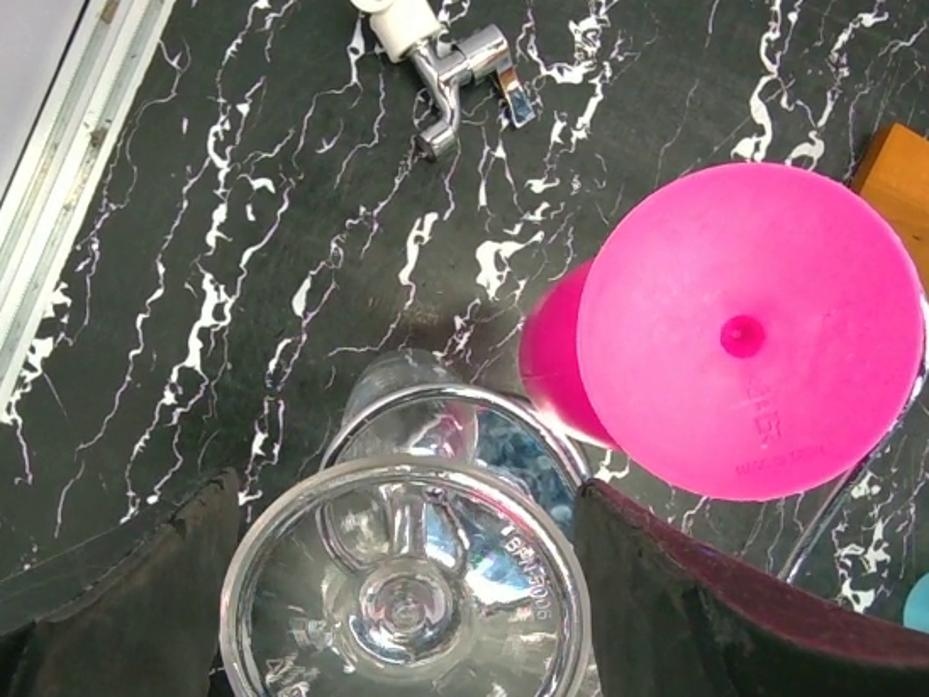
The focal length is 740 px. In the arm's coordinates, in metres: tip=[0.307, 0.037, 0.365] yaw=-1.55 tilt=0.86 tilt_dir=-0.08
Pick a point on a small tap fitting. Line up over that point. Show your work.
Small tap fitting: pixel (472, 60)
Where the gripper would land: (403, 489)
Error right in the image ≈ 0.076 m
Error up in the image ≈ 0.227 m
Image right, in the arm's axes = (cos(yaw), sin(yaw)) = (cos(-1.55), sin(-1.55)) = (0.021, -1.000)
Image up, in the arm's axes = (-sin(yaw), cos(yaw)) = (1.000, 0.021)
Move = error right × image right + error up × image up = 0.076 × (0.021, -1.000) + 0.227 × (1.000, 0.021) = (0.229, -0.071) m
Target = tip + move = (0.307, 0.037) + (0.229, -0.071) = (0.536, -0.034) m
Length of the move = √(0.229² + (-0.071)²) = 0.240 m
Lined up to begin with (within 0.02 m)? 0.240 ≥ 0.02, so no
